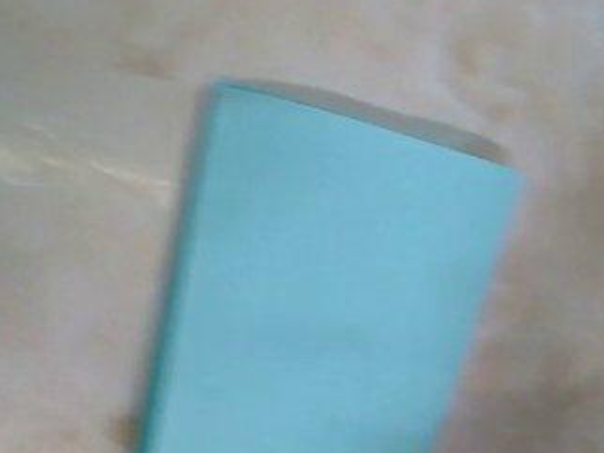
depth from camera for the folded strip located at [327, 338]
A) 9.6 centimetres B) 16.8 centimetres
B
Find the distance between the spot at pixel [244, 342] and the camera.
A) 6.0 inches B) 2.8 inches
A
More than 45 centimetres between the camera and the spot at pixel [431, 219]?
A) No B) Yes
A
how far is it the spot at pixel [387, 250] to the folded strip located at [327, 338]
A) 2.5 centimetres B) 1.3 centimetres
A
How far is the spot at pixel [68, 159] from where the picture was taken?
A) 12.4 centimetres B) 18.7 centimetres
A
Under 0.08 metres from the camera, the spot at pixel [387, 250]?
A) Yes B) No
B
